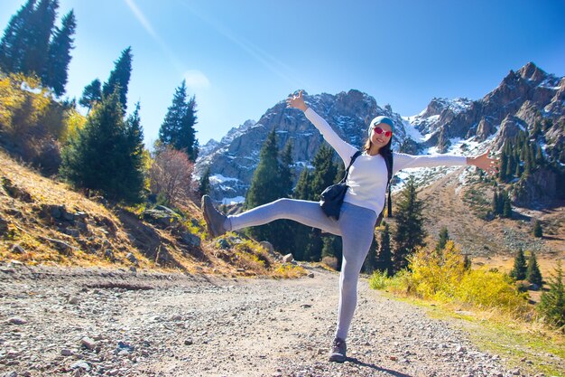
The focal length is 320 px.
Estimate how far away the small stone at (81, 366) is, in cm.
223.0
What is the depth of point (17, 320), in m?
2.982
